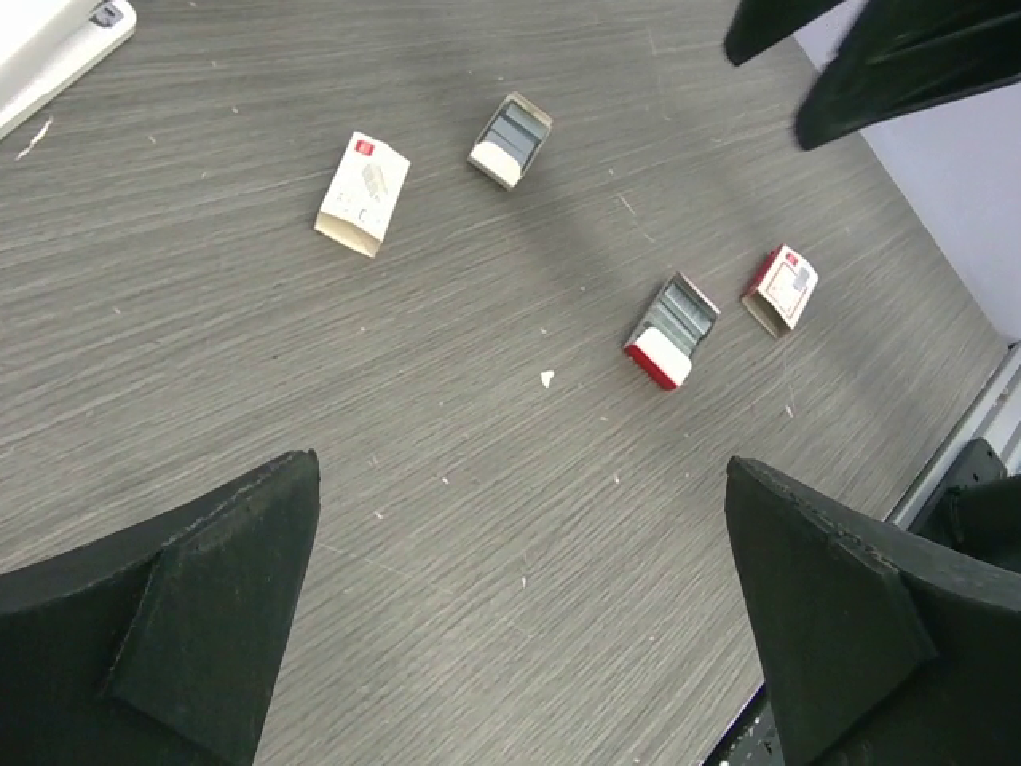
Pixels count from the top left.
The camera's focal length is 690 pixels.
Operator: how wide the small white box at pixel (351, 219) is? (Unit: centimetres)
Robot: 3.0
Operator: Could you figure out which of the small white box at pixel (351, 219) and the staple box at pixel (511, 139) is farther away?
Robot: staple box
Operator: Can you measure the small white box at pixel (351, 219) to the staple box at pixel (511, 139)? (Unit: centimetres)
Robot: 12.6
